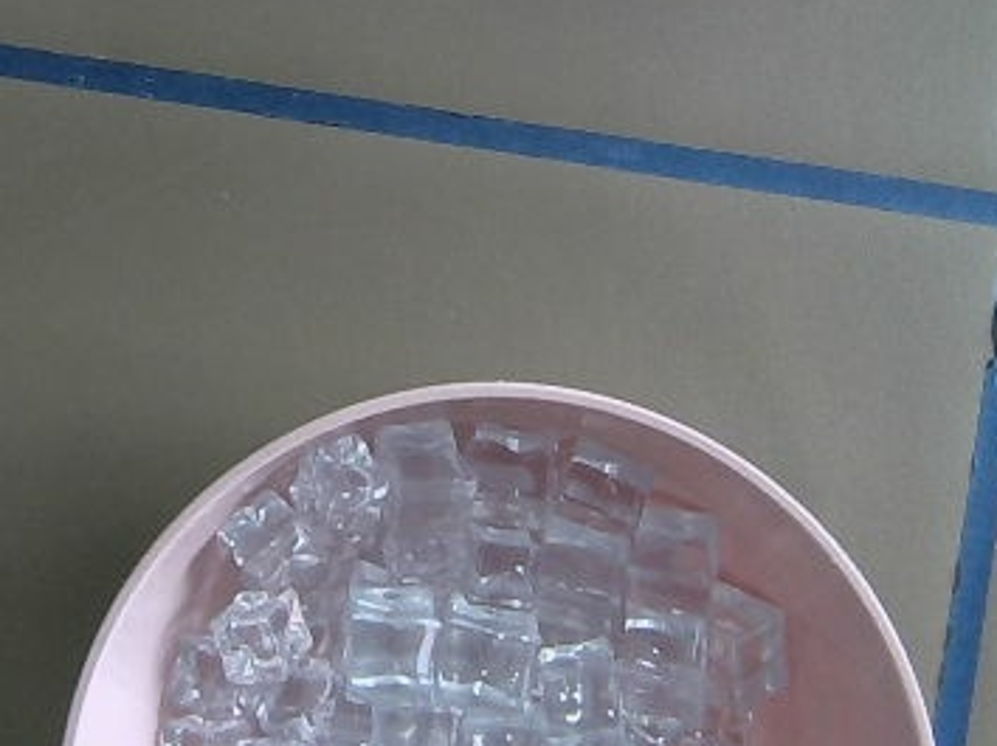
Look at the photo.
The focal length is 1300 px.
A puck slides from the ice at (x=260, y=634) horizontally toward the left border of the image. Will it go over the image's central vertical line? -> No
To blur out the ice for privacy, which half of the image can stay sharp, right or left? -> Right
